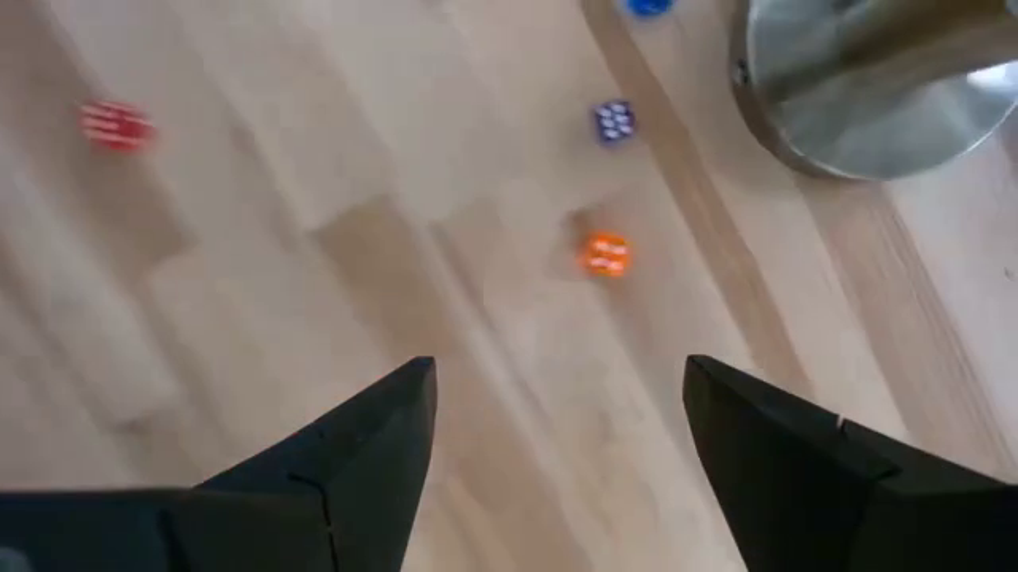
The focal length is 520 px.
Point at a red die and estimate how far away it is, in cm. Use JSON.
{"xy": [115, 124], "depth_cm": 19.7}
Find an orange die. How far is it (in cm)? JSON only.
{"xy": [605, 255], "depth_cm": 20.2}
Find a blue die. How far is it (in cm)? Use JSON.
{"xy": [614, 119], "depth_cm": 19.5}
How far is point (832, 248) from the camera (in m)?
0.206
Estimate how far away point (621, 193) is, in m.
0.205
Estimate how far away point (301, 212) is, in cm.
21.0
